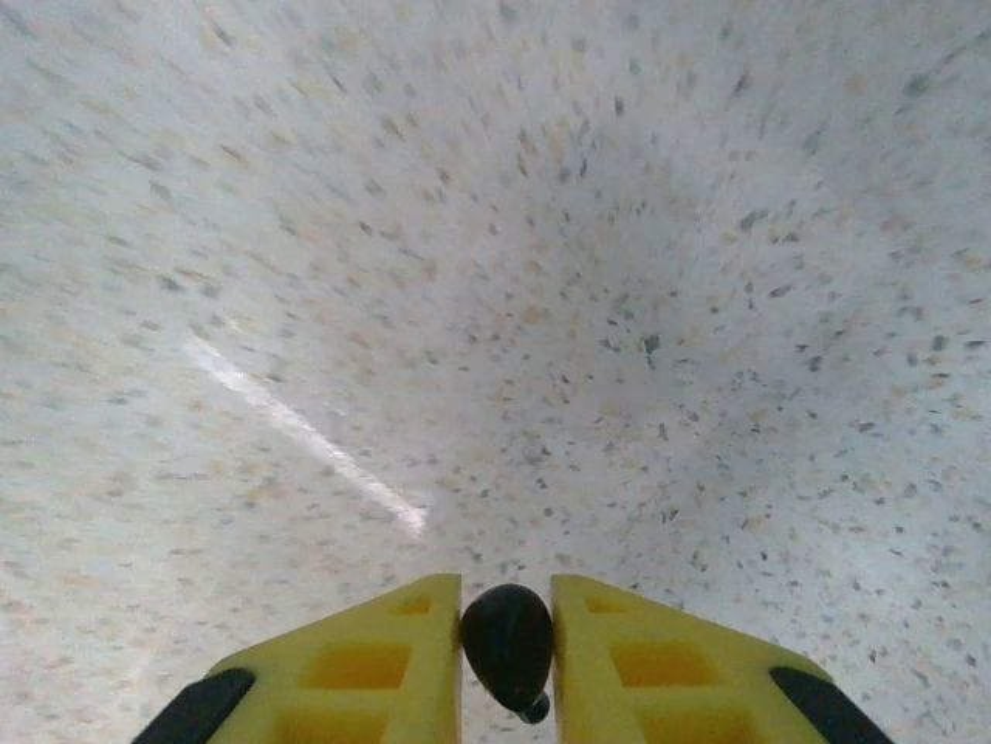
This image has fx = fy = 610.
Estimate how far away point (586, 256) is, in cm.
12.8
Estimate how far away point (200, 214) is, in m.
0.134
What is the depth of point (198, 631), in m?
0.170
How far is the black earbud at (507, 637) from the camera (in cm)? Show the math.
Actual size: about 1.7 cm
Endpoints: (507, 585), (507, 709)
Size in the image = 709 - 585 = 124 px
Depth = focal length * actual size / size in the image = 610 * 1.7 / 124 = 8.4 cm
